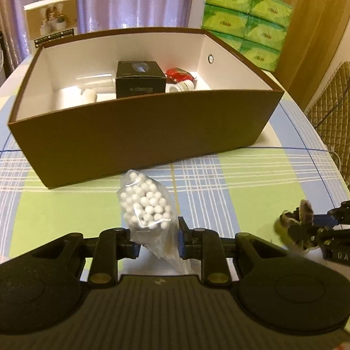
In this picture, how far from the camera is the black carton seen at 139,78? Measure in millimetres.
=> I'd say 276mm.
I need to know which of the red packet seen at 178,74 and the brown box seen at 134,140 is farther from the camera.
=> The red packet is more distant.
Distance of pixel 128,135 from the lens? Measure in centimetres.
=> That's 20.8cm.
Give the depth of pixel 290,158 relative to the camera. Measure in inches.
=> Roughly 13.2in.
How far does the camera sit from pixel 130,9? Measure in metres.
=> 0.988m, roughly.
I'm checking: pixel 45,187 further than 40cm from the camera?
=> no
